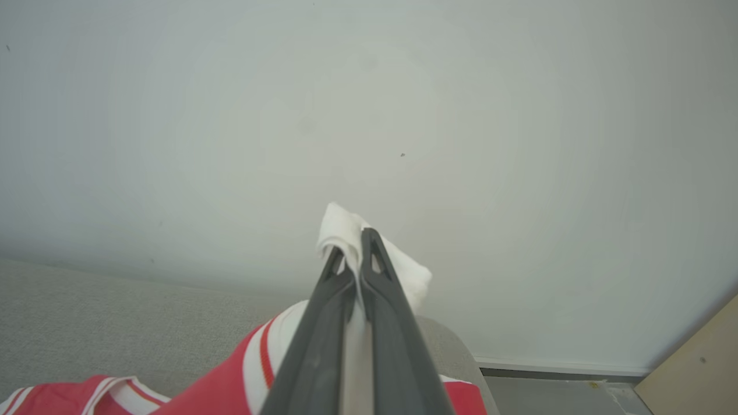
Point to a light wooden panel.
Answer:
[701,371]

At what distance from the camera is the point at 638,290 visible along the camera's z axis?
60.3cm

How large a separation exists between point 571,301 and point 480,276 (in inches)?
9.19

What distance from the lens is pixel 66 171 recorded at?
0.416 meters

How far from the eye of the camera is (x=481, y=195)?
1.633 feet

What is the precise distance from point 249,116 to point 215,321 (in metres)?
0.283

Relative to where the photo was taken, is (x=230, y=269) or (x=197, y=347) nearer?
(x=197, y=347)

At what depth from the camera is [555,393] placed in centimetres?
70.7

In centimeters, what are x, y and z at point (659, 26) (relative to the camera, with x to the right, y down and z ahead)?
(40.6, -25.3, 37.4)

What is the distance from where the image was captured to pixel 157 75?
1.233 feet

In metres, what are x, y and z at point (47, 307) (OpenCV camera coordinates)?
(-0.362, 0.112, 0.300)

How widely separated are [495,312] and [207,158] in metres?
0.637

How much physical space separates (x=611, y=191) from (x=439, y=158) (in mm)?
326

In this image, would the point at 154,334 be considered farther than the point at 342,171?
No

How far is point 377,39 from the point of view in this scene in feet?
1.266

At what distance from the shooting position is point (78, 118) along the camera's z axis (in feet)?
1.262

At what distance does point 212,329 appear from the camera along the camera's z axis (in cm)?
33.0
